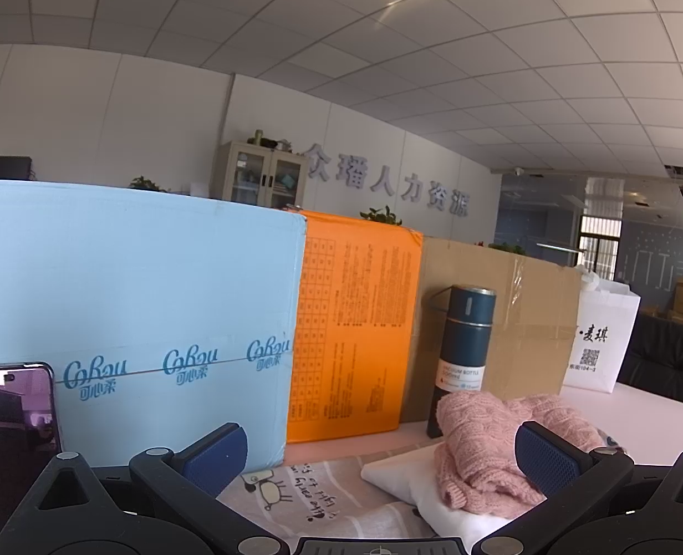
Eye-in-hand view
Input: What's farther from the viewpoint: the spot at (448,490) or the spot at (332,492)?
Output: spot at (332,492)
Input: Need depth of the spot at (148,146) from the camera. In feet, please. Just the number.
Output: 11.5
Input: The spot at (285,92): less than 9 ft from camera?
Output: No
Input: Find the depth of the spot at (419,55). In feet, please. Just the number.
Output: 9.9
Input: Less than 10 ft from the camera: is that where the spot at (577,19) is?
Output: Yes
